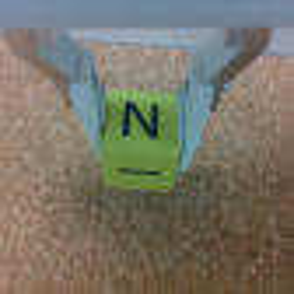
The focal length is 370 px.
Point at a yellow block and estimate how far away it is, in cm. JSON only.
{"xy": [141, 141], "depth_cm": 17.0}
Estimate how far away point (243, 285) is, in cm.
18.6
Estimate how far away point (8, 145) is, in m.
0.245
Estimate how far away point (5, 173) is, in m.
0.232
